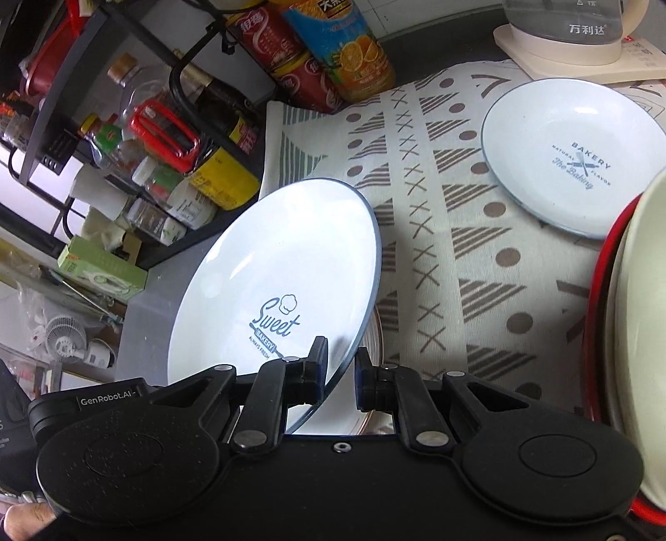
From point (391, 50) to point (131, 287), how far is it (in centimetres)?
57.3

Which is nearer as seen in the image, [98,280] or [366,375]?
[366,375]

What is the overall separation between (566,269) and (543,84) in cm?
17.7

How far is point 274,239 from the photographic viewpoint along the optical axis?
22.5 centimetres

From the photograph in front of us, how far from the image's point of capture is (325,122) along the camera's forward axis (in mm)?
367

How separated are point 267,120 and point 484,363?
13.12 inches

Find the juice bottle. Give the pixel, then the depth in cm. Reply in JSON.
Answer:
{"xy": [345, 50], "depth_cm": 28.5}

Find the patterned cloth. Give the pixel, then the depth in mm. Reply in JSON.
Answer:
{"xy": [437, 232], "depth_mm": 231}

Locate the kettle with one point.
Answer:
(570, 25)

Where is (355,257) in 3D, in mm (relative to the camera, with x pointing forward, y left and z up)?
(175, -8, 10)

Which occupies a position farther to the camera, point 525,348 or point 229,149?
point 229,149

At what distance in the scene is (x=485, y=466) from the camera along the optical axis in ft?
0.15

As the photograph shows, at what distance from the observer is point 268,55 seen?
1.011ft

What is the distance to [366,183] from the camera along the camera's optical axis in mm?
292

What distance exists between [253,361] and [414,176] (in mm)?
207

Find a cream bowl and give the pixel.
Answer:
(641, 333)

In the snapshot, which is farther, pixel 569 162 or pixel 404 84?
pixel 404 84

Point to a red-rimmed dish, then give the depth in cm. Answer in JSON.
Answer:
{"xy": [593, 333], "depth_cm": 9.0}

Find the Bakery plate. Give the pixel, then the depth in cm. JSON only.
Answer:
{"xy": [574, 153], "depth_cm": 19.0}

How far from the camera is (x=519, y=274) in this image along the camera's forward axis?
0.19m

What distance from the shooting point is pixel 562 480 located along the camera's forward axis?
3.6cm

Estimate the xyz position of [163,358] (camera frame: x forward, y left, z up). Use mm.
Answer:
(368, 247, -115)

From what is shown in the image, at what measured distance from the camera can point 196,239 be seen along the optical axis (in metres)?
0.42
